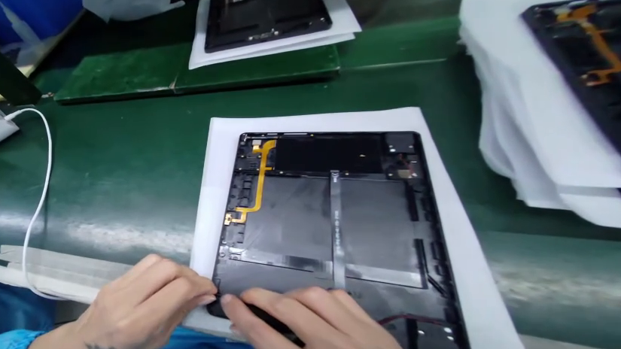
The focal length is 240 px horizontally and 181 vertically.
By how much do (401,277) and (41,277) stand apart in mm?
310

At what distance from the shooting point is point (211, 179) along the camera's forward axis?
235 mm

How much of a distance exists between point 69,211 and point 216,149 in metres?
0.196

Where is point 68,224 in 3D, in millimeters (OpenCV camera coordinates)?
(-236, 66, 172)

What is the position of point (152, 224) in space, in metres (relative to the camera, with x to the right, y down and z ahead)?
(-0.135, 0.061, 0.197)

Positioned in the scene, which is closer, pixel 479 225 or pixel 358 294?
pixel 358 294

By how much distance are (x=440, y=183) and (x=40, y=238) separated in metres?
0.395

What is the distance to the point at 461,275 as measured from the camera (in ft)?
0.759

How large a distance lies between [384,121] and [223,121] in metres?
0.153

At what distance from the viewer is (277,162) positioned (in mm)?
267

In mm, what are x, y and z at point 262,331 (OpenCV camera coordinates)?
(-19, 120, 136)

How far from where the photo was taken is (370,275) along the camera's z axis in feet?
0.715

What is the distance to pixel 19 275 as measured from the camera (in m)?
0.123

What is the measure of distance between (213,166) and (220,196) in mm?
48

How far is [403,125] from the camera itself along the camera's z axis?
0.313m

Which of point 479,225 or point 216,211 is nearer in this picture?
point 216,211

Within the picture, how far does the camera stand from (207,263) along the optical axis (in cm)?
18.5

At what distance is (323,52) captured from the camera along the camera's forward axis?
367 millimetres

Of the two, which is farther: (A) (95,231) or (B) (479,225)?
(B) (479,225)

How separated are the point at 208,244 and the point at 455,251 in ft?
0.568

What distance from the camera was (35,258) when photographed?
14.0 centimetres
